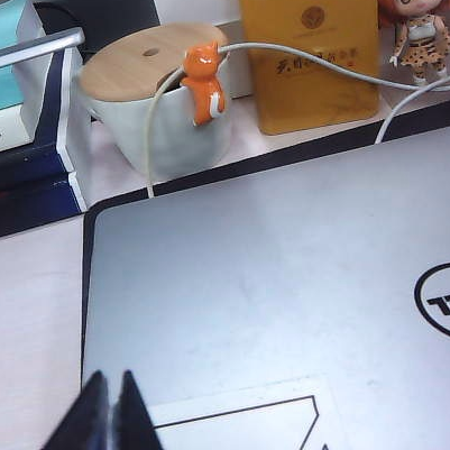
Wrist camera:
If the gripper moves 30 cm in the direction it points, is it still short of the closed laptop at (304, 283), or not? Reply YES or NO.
NO
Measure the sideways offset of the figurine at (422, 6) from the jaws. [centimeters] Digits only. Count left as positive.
-16.9
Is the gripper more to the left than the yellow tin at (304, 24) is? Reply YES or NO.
YES
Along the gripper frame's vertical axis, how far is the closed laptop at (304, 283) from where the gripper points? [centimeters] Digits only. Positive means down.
7.8
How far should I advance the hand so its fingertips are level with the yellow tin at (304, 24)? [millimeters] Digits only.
266
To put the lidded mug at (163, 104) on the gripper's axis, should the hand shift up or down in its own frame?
down
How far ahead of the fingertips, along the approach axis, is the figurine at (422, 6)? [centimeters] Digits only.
28.1
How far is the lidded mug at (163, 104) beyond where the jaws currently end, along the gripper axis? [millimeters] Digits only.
227
